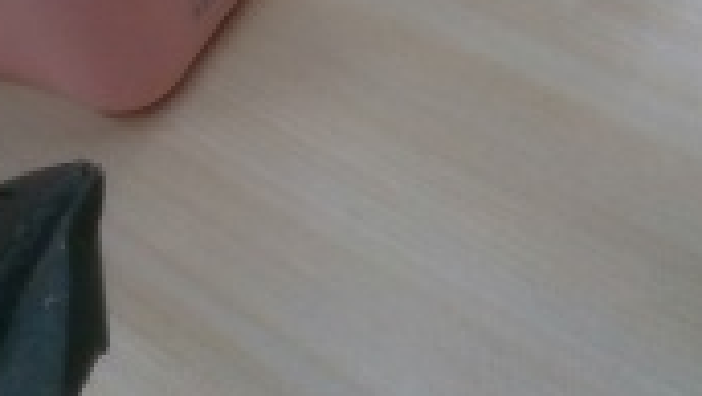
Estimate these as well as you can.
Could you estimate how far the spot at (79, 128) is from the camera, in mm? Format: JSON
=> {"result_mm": 192}
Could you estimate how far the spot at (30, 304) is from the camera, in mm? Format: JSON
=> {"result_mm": 79}
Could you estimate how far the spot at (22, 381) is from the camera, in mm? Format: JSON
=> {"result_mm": 77}
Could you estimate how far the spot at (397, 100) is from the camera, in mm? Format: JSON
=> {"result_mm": 190}
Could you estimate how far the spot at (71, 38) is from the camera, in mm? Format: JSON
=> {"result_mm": 166}
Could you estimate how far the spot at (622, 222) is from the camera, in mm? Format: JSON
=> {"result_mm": 171}
